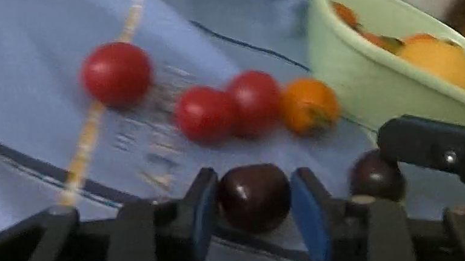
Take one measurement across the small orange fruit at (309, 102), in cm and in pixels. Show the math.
True size ≈ 2.9 cm
Endpoints: (307, 77), (312, 134)
Apparent size = √((312 - 307)² + (134 - 77)²) = 57 px
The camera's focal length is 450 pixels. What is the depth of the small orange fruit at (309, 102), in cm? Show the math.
Depth = focal length · true size / apparent size = 450 · 2.9 / 57 = 22.9 cm
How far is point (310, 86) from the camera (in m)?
0.229
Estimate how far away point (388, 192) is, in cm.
17.3
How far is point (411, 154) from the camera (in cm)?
17.1
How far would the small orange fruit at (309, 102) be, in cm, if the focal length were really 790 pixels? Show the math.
Depth = focal length · true size / apparent size = 790 · 2.9 / 57 = 40.2 cm
